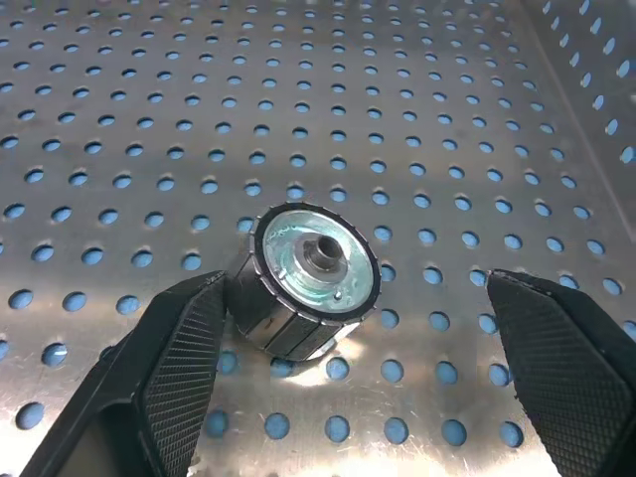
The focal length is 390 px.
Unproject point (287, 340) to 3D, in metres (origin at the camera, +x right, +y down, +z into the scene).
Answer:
(-0.006, 0.026, 0.100)

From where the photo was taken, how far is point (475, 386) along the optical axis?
0.373ft

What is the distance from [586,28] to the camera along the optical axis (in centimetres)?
19.6

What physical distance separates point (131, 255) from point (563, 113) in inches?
8.29

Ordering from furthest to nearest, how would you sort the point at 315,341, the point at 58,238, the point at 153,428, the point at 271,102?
the point at 271,102, the point at 58,238, the point at 315,341, the point at 153,428

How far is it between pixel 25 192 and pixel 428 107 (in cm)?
16.9

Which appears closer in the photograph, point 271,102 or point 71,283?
point 71,283

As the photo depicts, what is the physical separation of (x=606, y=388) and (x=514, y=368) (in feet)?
0.089

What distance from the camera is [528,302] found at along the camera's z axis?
0.085m

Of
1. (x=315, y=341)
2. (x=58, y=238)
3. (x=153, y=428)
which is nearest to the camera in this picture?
(x=153, y=428)

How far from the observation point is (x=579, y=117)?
192mm

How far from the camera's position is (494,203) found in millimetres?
156

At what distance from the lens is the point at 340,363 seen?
4.49 inches

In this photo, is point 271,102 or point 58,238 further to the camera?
point 271,102

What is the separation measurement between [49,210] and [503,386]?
155mm

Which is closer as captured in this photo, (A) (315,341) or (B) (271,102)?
(A) (315,341)

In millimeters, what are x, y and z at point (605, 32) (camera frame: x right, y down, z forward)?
(138, -97, 184)

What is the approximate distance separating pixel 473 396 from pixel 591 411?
5.0 centimetres

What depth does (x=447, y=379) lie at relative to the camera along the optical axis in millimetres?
114

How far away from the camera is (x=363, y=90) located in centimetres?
18.6

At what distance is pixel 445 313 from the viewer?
12.5 centimetres

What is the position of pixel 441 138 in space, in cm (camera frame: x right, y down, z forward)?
(5.7, -4.4, 17.4)

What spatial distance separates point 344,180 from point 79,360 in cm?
10.5
